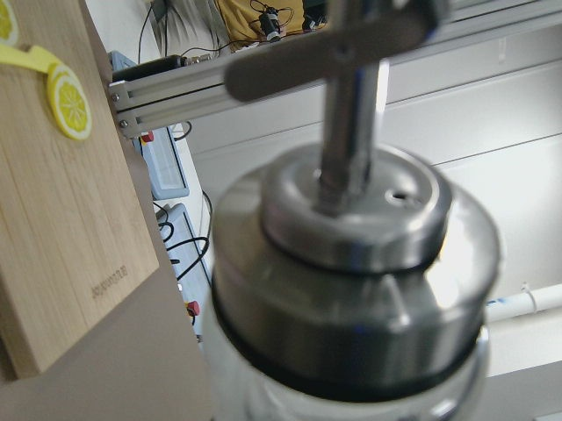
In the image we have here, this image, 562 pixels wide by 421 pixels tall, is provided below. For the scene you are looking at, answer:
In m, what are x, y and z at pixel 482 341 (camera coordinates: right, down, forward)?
(0.115, 0.076, 0.232)

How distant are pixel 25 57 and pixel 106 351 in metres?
0.262

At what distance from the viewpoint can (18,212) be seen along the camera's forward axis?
0.283m

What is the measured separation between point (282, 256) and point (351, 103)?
0.224 feet

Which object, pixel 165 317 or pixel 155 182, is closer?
pixel 165 317

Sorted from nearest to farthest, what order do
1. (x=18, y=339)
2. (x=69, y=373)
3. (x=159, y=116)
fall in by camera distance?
(x=18, y=339)
(x=69, y=373)
(x=159, y=116)

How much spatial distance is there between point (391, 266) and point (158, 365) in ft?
1.270

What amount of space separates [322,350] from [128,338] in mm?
321

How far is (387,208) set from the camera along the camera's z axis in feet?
0.572

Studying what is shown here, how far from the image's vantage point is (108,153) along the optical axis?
43.9cm

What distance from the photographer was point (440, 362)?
0.590 ft

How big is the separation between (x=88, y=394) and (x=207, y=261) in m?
0.759

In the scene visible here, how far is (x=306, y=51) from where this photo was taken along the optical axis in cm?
15.2

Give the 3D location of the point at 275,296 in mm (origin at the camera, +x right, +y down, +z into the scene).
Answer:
(-3, 34, 160)

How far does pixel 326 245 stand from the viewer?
0.161 m

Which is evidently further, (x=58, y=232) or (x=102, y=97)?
(x=102, y=97)

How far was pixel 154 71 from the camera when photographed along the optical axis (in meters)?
0.536

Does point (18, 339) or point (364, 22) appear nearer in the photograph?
point (364, 22)

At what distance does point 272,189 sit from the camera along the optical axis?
0.609ft

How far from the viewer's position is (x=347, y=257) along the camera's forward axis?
160mm

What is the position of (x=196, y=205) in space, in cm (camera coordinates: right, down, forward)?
(-24.2, -1.0, 114.6)

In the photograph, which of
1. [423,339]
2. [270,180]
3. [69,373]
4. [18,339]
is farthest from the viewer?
[69,373]

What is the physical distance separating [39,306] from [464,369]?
27.7 centimetres
